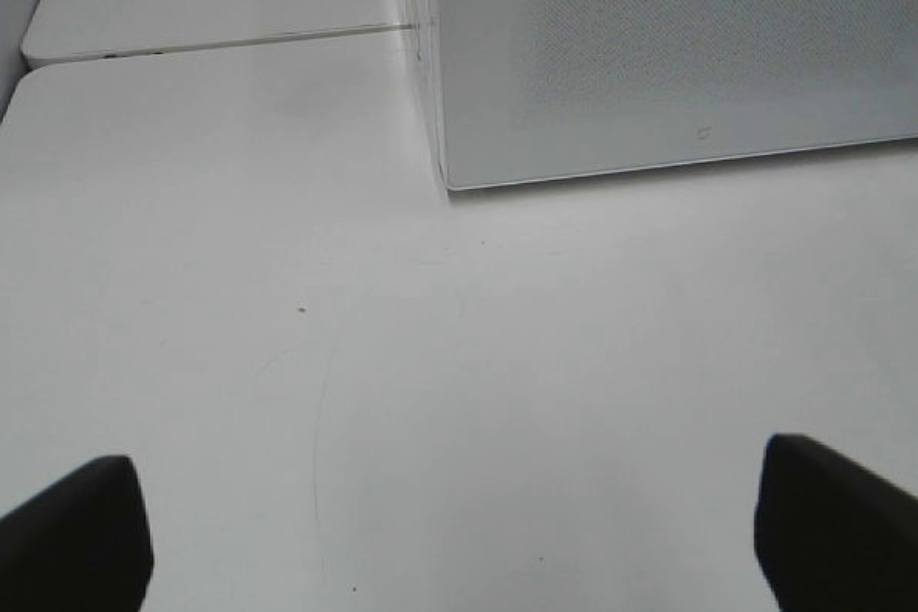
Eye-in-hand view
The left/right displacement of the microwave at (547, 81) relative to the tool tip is 60 millimetres to the right.
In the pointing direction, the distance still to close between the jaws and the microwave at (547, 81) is 367 millimetres.
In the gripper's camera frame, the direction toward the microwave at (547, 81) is up.
